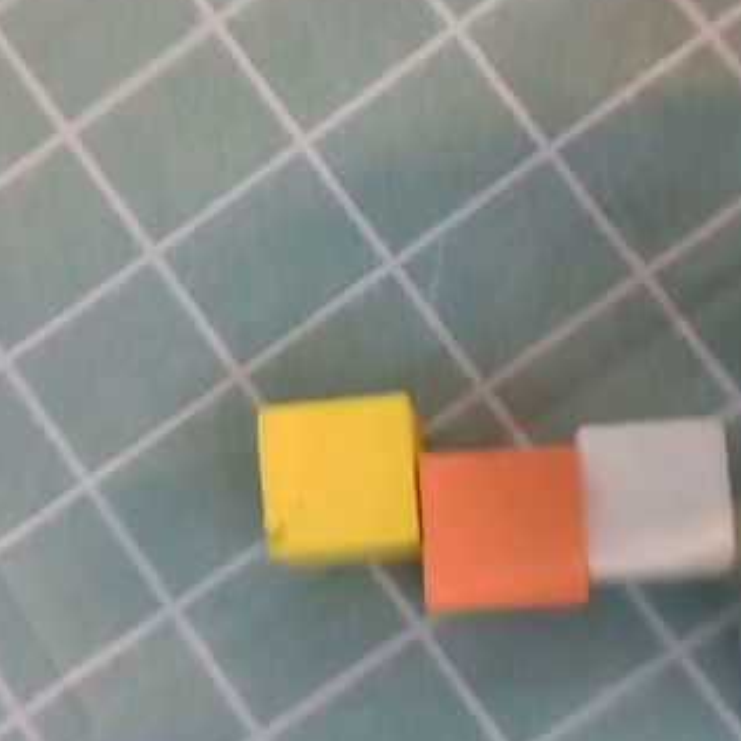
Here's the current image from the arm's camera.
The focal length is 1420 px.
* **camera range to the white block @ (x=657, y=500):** 32.1 cm
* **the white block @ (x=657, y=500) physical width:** 3.2 cm
